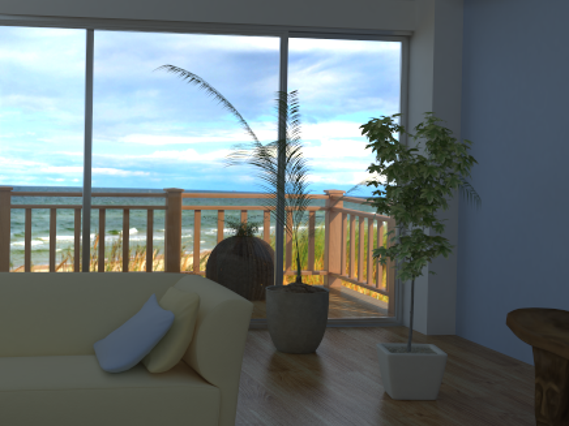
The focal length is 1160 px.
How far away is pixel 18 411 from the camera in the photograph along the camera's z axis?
4.17m

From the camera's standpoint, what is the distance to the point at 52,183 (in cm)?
725

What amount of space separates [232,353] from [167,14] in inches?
136

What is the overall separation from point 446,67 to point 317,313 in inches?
75.5

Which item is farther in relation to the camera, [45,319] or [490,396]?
[490,396]

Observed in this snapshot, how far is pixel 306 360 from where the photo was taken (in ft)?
21.9

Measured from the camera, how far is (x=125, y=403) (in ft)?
14.0

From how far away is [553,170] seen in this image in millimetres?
6519

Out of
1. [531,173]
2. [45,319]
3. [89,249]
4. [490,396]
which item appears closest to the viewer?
[45,319]

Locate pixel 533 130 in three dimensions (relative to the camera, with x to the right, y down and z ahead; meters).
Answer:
(1.41, -0.47, 6.73)

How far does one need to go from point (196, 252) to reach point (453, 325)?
5.71 ft

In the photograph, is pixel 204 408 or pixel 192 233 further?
pixel 192 233

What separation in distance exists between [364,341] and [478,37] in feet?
6.71

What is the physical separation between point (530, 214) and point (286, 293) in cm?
146

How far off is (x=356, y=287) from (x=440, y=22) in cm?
185

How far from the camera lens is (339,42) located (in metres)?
7.79

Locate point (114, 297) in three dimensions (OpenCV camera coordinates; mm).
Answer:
(-733, 365, 4953)

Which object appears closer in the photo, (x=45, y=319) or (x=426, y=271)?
(x=45, y=319)

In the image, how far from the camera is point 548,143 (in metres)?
6.57

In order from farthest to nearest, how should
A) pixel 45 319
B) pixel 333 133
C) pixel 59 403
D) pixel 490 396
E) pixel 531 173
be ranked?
pixel 333 133 > pixel 531 173 > pixel 490 396 > pixel 45 319 > pixel 59 403

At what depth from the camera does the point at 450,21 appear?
7.56 metres

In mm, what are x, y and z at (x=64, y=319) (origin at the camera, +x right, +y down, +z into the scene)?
(-928, 452, 4848)

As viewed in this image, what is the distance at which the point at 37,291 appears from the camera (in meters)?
4.88
